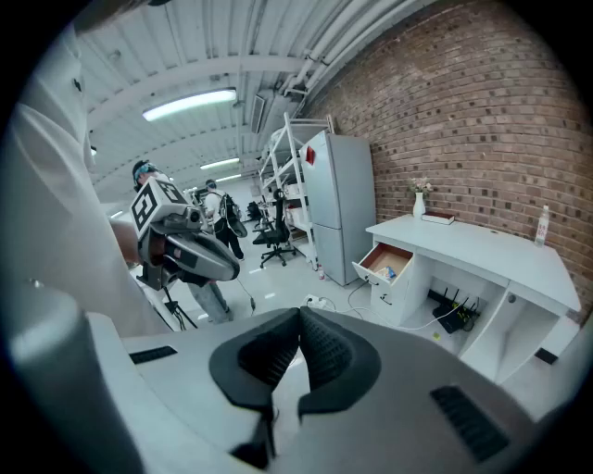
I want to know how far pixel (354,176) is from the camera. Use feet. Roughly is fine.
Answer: 4 ft.
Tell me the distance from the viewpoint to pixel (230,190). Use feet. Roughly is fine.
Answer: 15 ft.
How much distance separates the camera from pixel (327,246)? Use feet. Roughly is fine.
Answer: 5 ft.
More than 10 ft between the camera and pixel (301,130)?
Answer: Nope.
